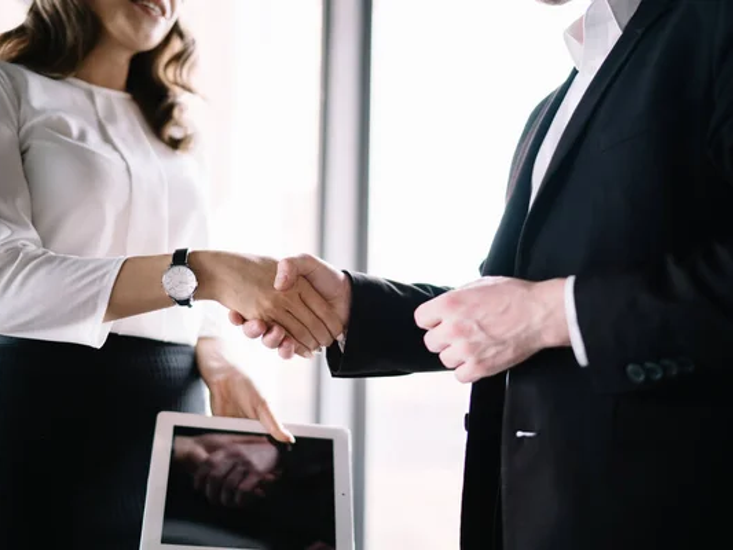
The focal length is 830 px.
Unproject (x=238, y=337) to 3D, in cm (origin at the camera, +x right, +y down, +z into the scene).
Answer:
(-35, 17, 229)

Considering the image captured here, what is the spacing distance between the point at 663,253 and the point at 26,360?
90 centimetres

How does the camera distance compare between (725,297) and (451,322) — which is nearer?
(725,297)

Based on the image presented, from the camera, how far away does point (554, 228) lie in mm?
889

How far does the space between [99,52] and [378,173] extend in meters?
1.08

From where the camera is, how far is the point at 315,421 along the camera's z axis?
8.19 feet

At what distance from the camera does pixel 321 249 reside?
8.38 ft

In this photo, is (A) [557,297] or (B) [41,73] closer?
(A) [557,297]

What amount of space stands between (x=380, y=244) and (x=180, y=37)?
0.92 m

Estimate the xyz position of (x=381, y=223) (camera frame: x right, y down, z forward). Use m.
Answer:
(0.04, -0.15, 2.45)

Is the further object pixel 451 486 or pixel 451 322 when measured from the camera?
pixel 451 486

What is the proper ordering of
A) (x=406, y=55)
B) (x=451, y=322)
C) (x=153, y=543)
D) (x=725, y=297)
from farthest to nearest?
(x=406, y=55), (x=153, y=543), (x=451, y=322), (x=725, y=297)

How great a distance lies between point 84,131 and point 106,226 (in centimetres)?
18

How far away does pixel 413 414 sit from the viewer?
220 centimetres

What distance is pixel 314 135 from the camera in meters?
2.59

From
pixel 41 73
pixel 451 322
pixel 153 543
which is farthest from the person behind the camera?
pixel 41 73

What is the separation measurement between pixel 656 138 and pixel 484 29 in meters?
1.43

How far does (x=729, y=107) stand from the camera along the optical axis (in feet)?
2.52

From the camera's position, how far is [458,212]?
2.16 meters

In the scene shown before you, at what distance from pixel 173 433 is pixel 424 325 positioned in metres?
0.52

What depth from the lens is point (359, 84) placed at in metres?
2.56

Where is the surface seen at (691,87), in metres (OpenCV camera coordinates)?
(0.32, -0.18, 0.82)

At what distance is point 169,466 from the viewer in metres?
1.26
